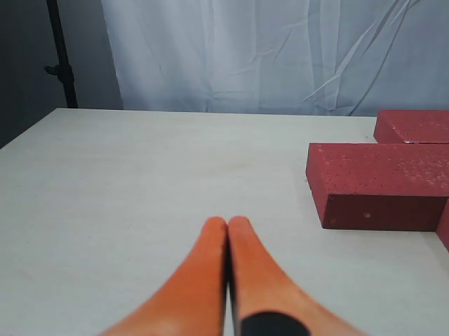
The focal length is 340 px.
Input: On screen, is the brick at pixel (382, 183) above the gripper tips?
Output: Yes.
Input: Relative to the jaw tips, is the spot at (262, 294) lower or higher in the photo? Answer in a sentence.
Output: In the photo, the spot at (262, 294) appears lower than the jaw tips.
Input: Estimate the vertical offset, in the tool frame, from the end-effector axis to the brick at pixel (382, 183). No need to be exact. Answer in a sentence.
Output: In the end effector's frame, the vertical correction needed to align with the brick at pixel (382, 183) is 98 millimeters down.
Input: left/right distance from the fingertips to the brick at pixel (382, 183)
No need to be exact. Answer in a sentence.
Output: The off-center distance of the brick at pixel (382, 183) from the gripper centerline is 177 millimeters to the right.
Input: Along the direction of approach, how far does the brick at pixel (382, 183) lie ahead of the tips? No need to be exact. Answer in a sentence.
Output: The approach depth from the fingertips to the brick at pixel (382, 183) is about 253 millimeters.
